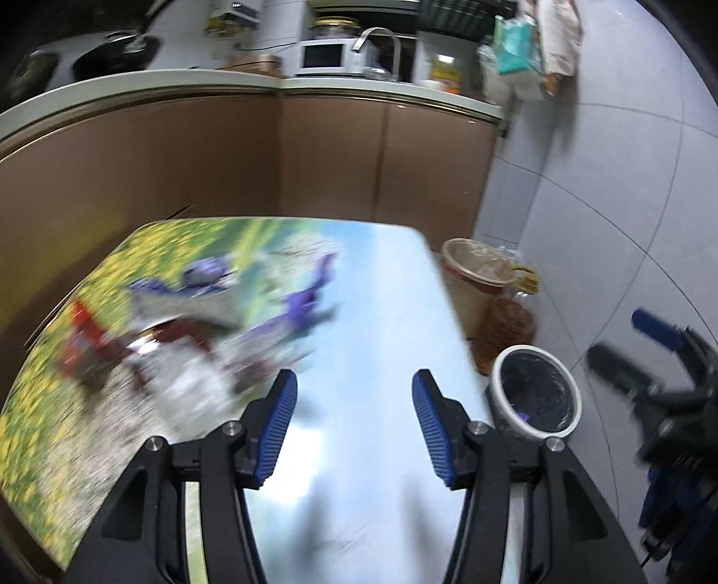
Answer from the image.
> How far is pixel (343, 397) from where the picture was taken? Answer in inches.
8.8 in
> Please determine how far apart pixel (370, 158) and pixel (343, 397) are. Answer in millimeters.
1046 mm
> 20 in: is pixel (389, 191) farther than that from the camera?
yes
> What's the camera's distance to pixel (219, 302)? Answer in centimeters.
24.5 cm
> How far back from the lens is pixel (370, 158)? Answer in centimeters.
102.4 cm
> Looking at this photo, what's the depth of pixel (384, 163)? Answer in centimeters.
102.6 cm
